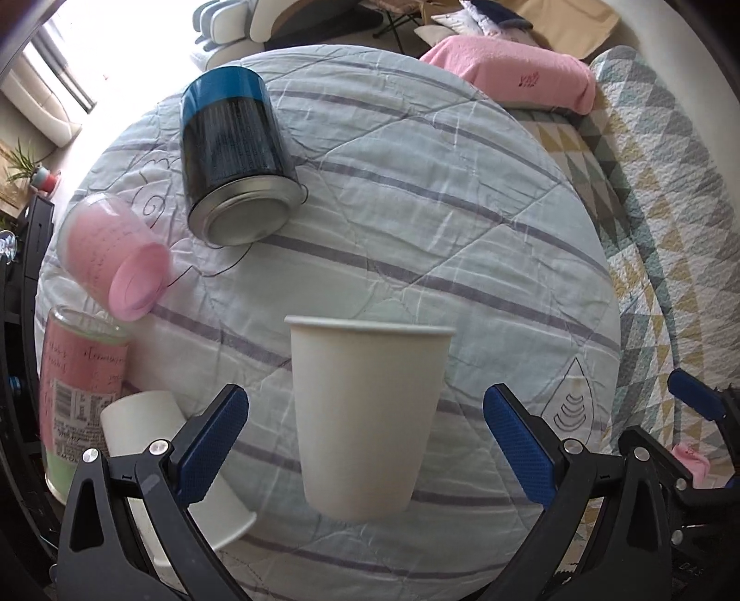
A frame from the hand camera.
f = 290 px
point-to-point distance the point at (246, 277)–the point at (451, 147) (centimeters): 17.2
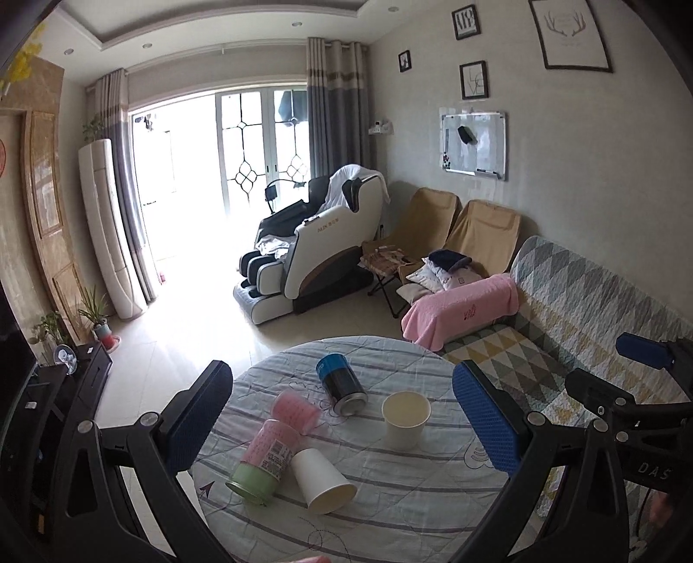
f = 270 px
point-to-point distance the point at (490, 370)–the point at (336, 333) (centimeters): 112.7
